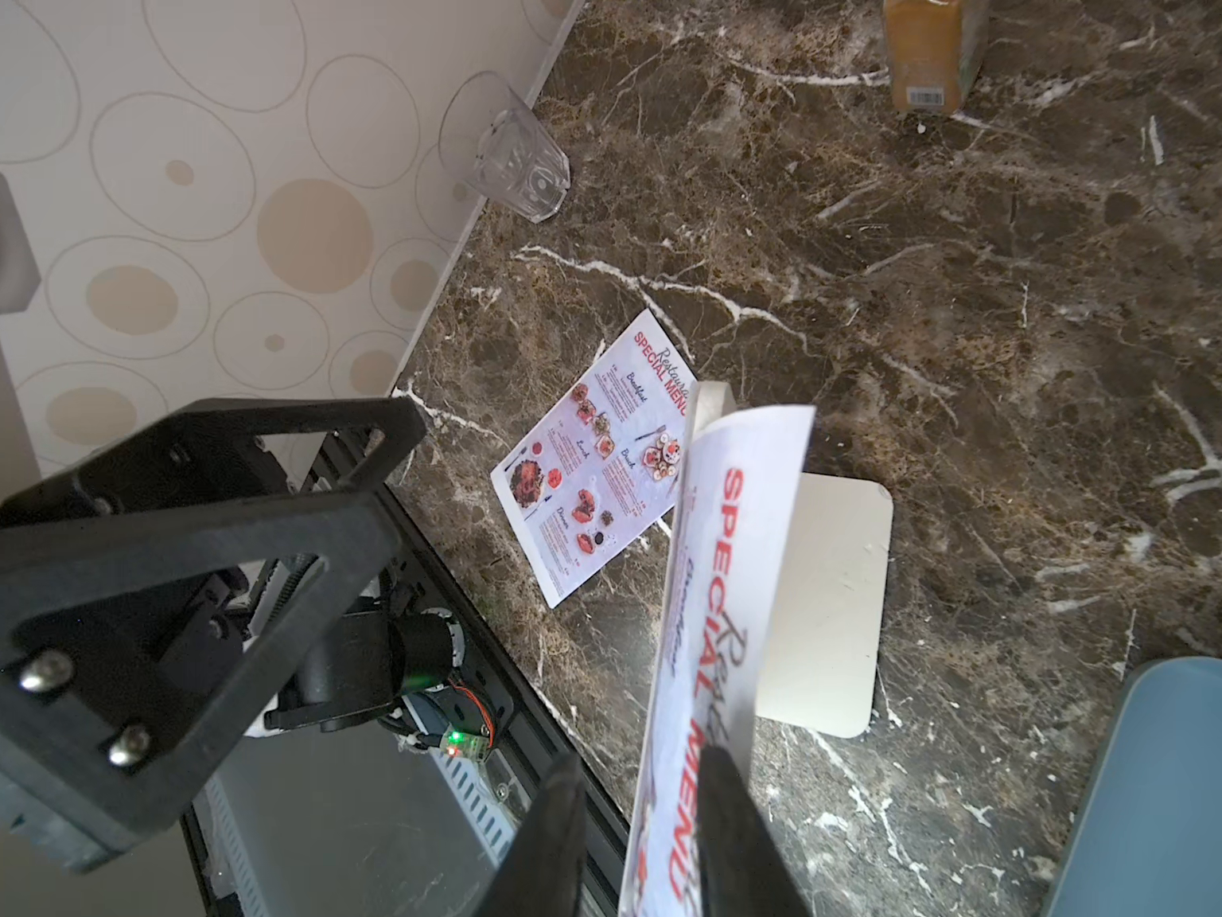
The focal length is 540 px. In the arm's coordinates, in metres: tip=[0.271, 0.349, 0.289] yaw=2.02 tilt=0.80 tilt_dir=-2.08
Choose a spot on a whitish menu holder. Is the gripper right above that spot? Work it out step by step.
Whitish menu holder: at (829, 602)
Going straight down, the gripper lands at: (865, 632)
Error right in the picture ≈ -0.019 m
Error up in the picture ≈ 0.016 m
Picture right, in the arm's axes = (cos(yaw), sin(yaw)) = (cos(2.02), sin(2.02)) = (-0.434, 0.901)
Picture up, in the arm's axes = (-sin(yaw), cos(yaw)) = (-0.901, -0.434)
Move = error right · picture right + error up · picture up = -0.019 · (-0.434, 0.901) + 0.016 · (-0.901, -0.434) = (-0.006, -0.024) m
Goal = tip + move = (0.271, 0.349) + (-0.006, -0.024) = (0.265, 0.325) m
Length of the move = √((-0.006)² + (-0.024)²) = 0.025 m
Lined up (within 0.02 m)? 0.025 ≥ 0.02, so no
